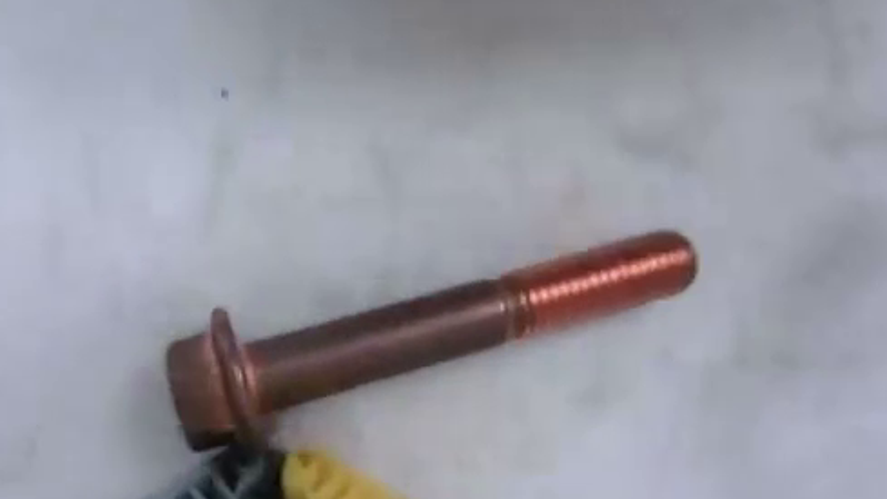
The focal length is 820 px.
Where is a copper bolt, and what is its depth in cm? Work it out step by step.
Position in the image: (427, 336)
Edge pixels: (172, 395), (660, 230)
Apparent size = sqrt((660 - 172)^2 + (395 - 230)^2) = 515 px
True size ≈ 8.3 cm
Depth = focal length * true size / apparent size = 820 * 8.3 / 515 = 13.2 cm
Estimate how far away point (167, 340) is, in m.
0.128
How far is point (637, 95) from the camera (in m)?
0.135
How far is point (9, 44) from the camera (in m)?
0.121
